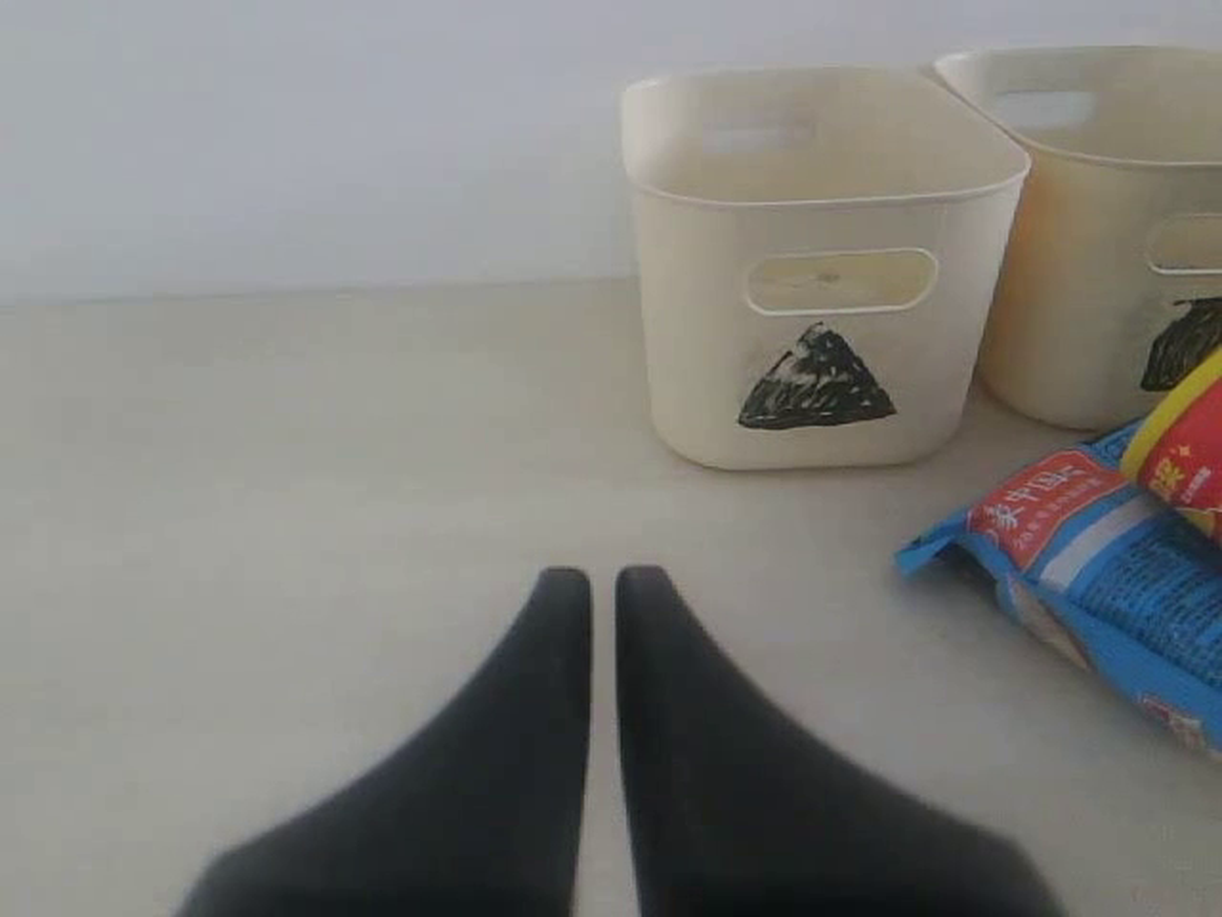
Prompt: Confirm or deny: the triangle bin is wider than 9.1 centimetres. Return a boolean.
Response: true

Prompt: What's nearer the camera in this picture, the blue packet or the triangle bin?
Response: blue packet

